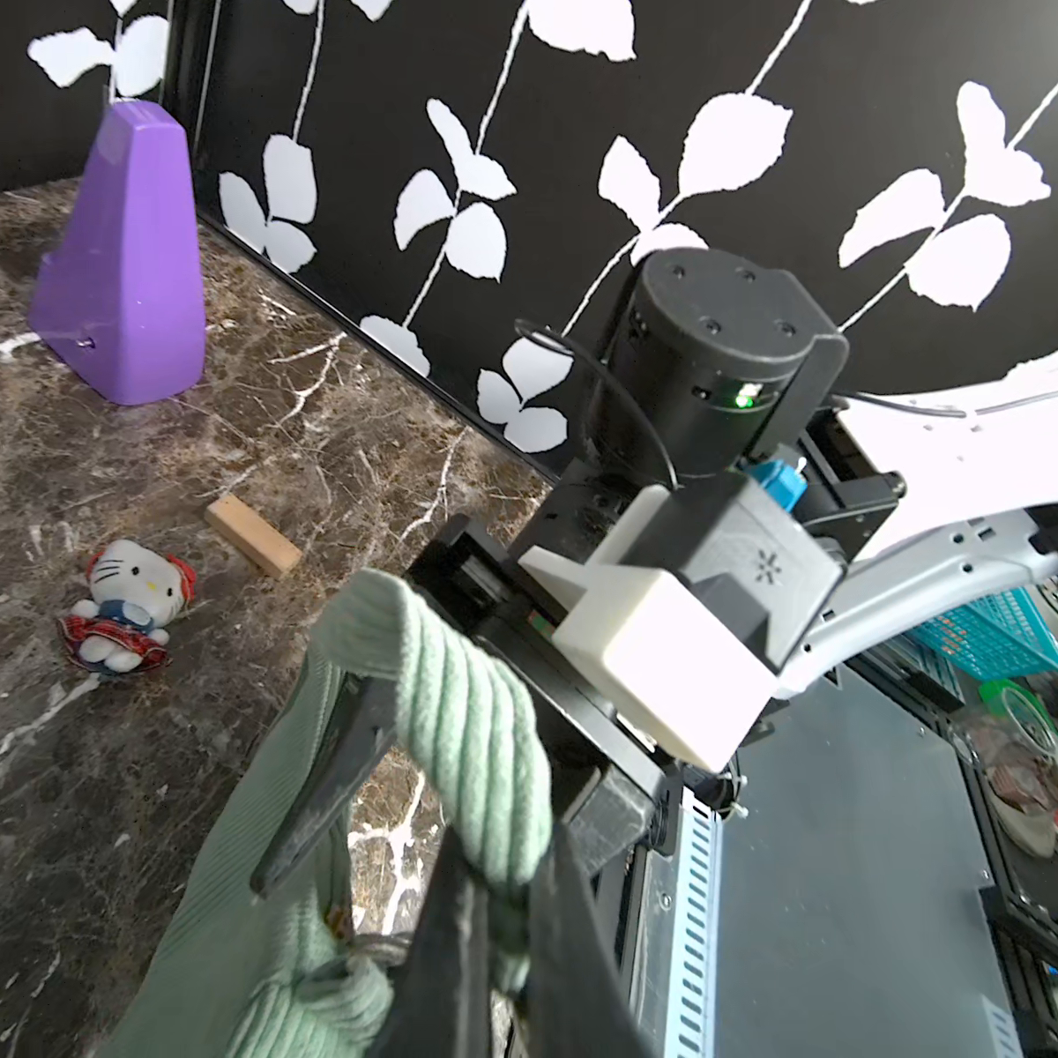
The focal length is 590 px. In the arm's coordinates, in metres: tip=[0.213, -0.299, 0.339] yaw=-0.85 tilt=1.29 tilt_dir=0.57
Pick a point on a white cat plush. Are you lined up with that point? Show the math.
White cat plush: at (116, 622)
Going straight down, the gripper lands at: (365, 949)
Error right in the image: about -0.121 m
Error up in the image: about 0.179 m
Image right, in the arm's axes = (cos(yaw), sin(yaw)) = (cos(-0.85), sin(-0.85)) = (0.660, -0.751)
Image up, in the arm's axes = (-sin(yaw), cos(yaw)) = (0.751, 0.660)
Move = error right * image right + error up * image up = -0.121 * (0.660, -0.751) + 0.179 * (0.751, 0.660) = (0.055, 0.209) m
Target = tip + move = (0.213, -0.299) + (0.055, 0.209) = (0.268, -0.090) m
Length of the move = sqrt(0.055^2 + 0.209^2) = 0.216 m
Lined up (within 0.02 m)? 0.216 >= 0.02, so no
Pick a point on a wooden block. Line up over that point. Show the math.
Wooden block: at (234, 519)
Going straight down, the gripper lands at: (365, 949)
Error right in the image: about -0.085 m
Error up in the image: about 0.294 m
Image right, in the arm's axes = (cos(yaw), sin(yaw)) = (cos(-0.85), sin(-0.85)) = (0.660, -0.751)
Image up, in the arm's axes = (-sin(yaw), cos(yaw)) = (0.751, 0.660)
Move = error right * image right + error up * image up = -0.085 * (0.660, -0.751) + 0.294 * (0.751, 0.660) = (0.165, 0.258) m
Target = tip + move = (0.213, -0.299) + (0.165, 0.258) = (0.378, -0.041) m
Length of the move = sqrt(0.165^2 + 0.258^2) = 0.306 m
Lined up before the move (within 0.02 m)? 0.306 >= 0.02, so no
